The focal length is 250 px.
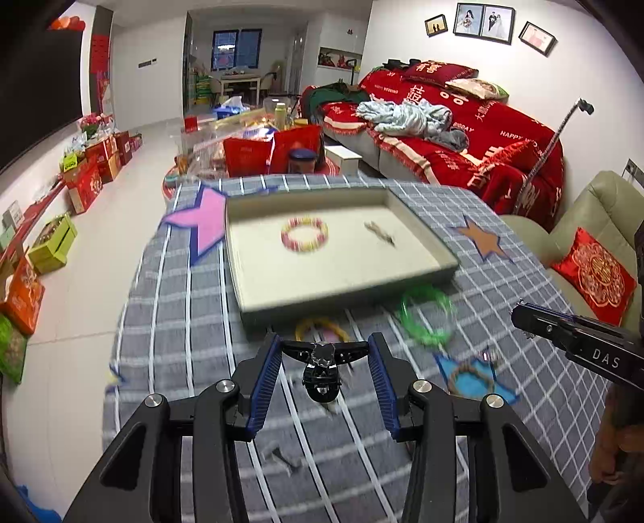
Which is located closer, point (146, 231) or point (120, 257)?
point (120, 257)

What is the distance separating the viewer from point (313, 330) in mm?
247

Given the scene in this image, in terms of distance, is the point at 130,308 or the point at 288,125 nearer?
the point at 130,308

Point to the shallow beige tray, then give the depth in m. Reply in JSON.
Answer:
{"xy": [341, 299], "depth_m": 0.253}

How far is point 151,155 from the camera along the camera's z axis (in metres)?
2.009

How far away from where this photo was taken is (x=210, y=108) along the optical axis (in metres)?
3.893

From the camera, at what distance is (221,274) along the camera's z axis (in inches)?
11.13

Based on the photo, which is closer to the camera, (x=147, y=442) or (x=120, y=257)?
(x=147, y=442)

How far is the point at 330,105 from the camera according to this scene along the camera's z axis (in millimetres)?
2084

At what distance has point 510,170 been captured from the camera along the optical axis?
78.0 cm

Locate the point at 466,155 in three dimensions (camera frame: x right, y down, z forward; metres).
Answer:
(0.954, -0.814, 1.338)

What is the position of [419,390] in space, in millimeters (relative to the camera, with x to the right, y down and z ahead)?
(31, 38, 71)

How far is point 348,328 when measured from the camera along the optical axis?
25.5cm

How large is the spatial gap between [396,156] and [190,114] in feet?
14.205

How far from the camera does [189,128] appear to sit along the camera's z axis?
2.188 feet

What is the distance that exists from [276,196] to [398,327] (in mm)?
261

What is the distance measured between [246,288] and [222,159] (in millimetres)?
669

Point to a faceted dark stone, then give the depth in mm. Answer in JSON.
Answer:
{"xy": [322, 362], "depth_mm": 109}

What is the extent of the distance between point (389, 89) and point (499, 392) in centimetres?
280.7
